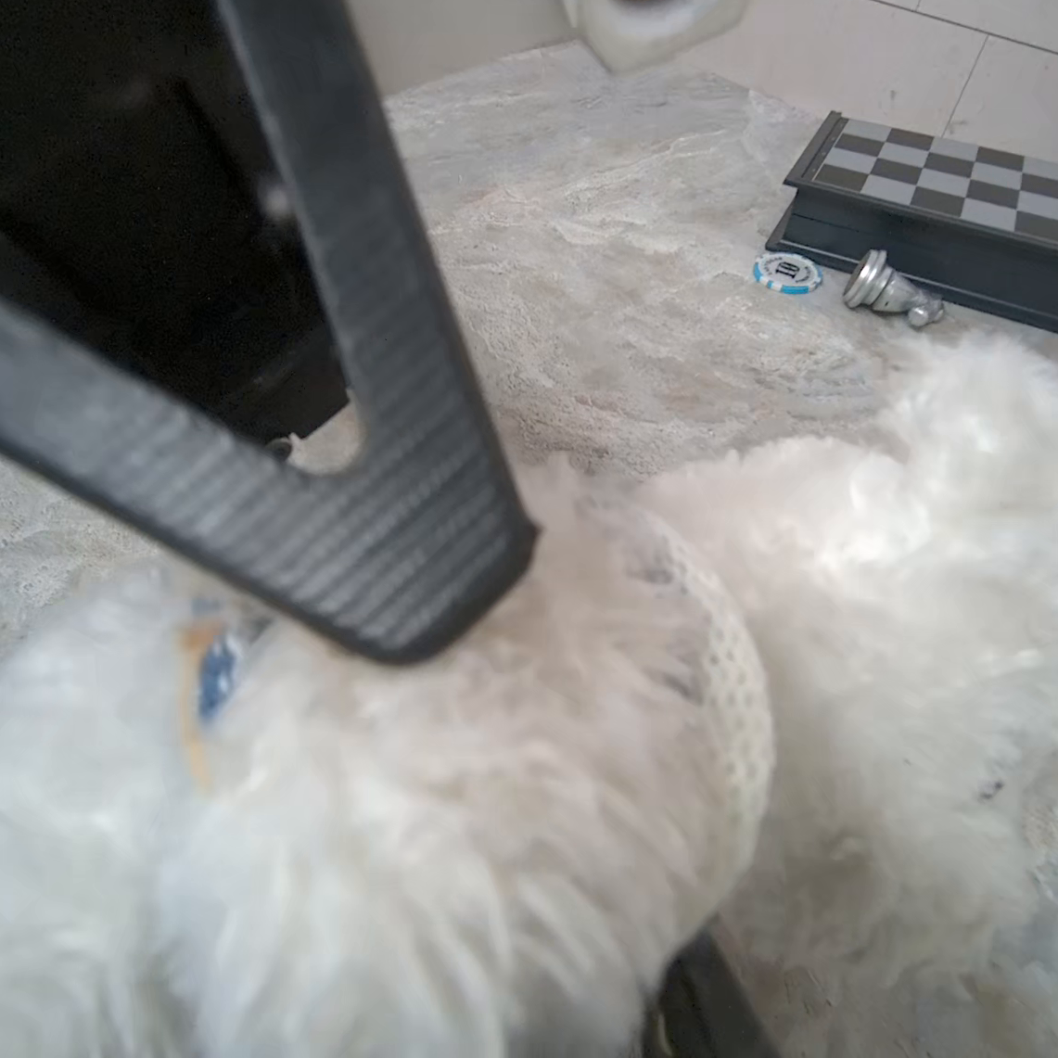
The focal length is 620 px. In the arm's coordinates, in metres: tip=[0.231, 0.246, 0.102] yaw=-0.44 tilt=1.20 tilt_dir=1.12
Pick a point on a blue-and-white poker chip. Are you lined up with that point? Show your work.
Blue-and-white poker chip: at (783, 272)
Where the gripper would land if lowered straight down: (528, 1006)
Gap right in the image ≈ 0.151 m
Gap up in the image ≈ 0.339 m
Image right, in the arm's axes = (cos(yaw), sin(yaw)) = (cos(-0.44), sin(-0.44)) = (0.905, -0.426)
Image up, in the arm's axes = (-sin(yaw), cos(yaw)) = (0.426, 0.905)
Move = gap right * image right + gap up * image up = 0.151 * (0.905, -0.426) + 0.339 * (0.426, 0.905) = (0.281, 0.242) m
New position = tip + move = (0.231, 0.246) + (0.281, 0.242) = (0.512, 0.488) m
Length of the move = sqrt(0.281^2 + 0.242^2) = 0.371 m
Lined up (within 0.02 m)? 0.371 >= 0.02, so no
